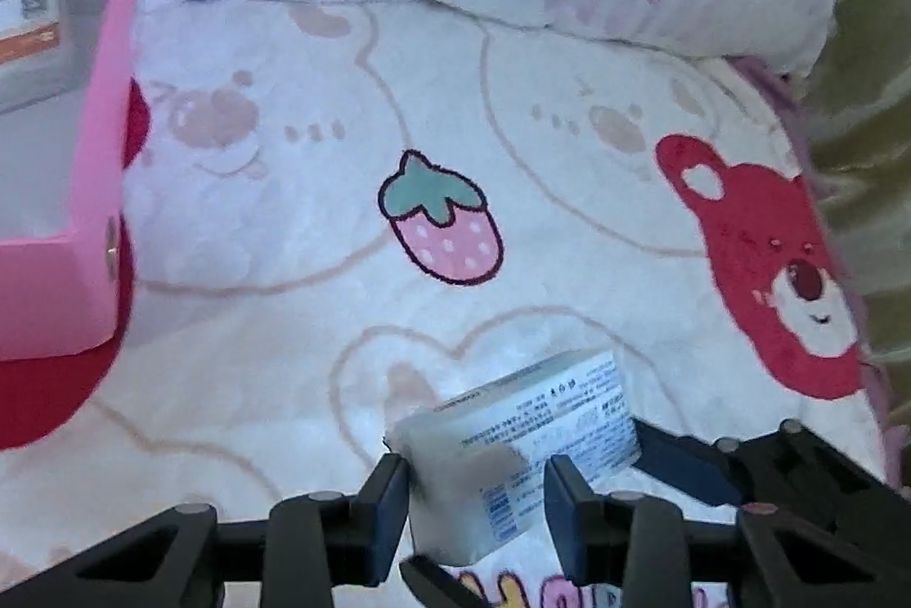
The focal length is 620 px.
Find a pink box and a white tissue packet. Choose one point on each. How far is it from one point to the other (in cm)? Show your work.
Pink box: at (27, 285), depth ≈ 15.2 cm
White tissue packet: at (477, 451), depth ≈ 15.6 cm
Offset in the image plane ≈ 14.5 cm
Depth offset = 15.6 − 15.2 = 0.4 cm
Distance = √(offset in the image plane² + depth offset²) = √(14.5² + 0.4²) = 14.5 cm
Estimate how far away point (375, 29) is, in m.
0.342
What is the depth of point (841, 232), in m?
0.728
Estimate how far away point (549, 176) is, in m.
0.363
